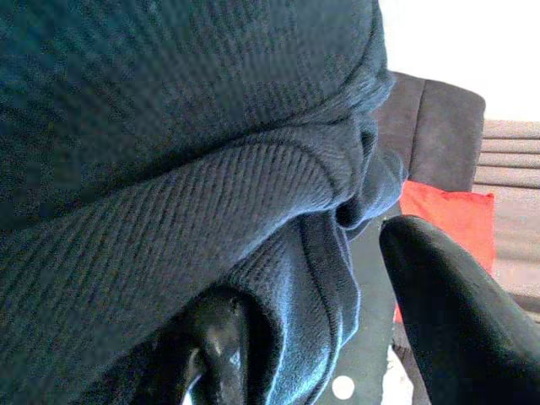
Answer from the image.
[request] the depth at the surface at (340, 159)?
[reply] 3.0 inches
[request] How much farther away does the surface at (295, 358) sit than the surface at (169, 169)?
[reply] 1.1 inches
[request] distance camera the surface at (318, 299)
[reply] 3.9 inches
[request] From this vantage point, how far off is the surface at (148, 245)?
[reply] 2.2 inches
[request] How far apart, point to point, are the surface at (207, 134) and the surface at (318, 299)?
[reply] 2.3 inches
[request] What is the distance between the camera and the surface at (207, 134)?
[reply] 2.5 inches
